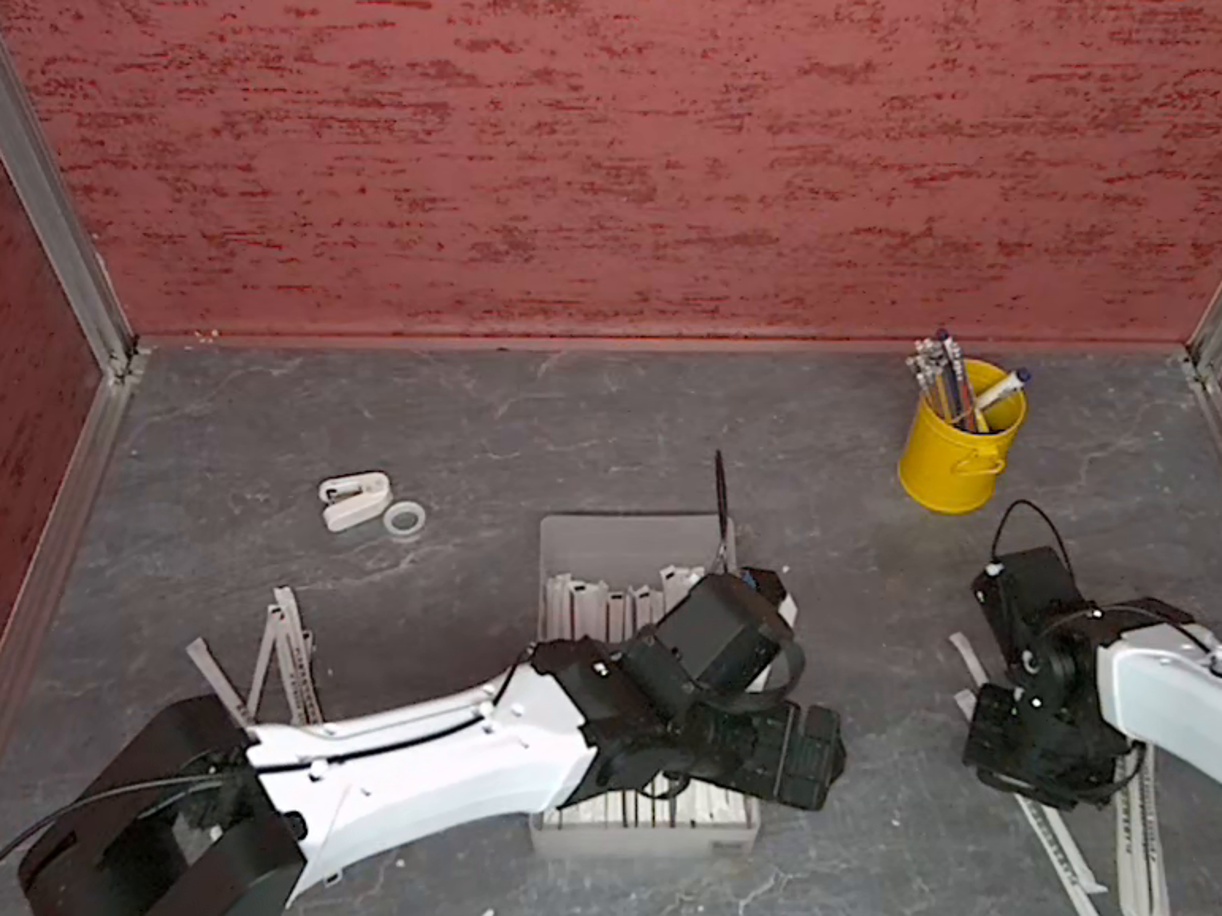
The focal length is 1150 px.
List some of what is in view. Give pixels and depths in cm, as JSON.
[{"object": "yellow pen holder cup", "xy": [948, 468], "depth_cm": 105.1}, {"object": "pens in yellow cup", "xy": [935, 358], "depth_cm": 97.8}]
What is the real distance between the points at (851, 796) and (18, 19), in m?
0.954
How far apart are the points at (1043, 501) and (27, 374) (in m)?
0.984
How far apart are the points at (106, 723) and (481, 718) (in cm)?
54.4
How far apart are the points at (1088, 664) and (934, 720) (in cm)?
31.6
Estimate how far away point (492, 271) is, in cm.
119.5
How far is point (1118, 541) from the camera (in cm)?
108.5
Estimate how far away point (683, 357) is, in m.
1.232
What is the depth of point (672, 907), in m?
0.866
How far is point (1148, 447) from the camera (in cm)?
115.6
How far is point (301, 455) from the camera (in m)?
1.141
